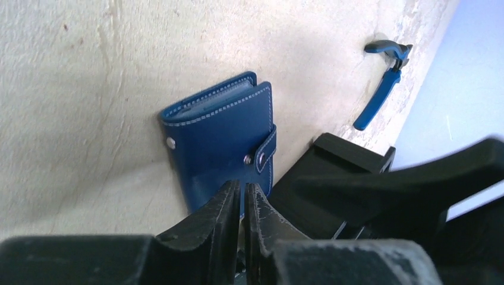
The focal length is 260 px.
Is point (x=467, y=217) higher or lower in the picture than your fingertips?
lower
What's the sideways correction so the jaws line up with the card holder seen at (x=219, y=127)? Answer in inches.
0.5 in left
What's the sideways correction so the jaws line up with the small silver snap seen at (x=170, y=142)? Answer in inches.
1.5 in left
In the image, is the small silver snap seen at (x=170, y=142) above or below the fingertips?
above
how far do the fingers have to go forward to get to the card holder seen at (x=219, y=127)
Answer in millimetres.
about 28 mm
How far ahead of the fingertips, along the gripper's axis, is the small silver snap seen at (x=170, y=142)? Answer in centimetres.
about 1.2 cm
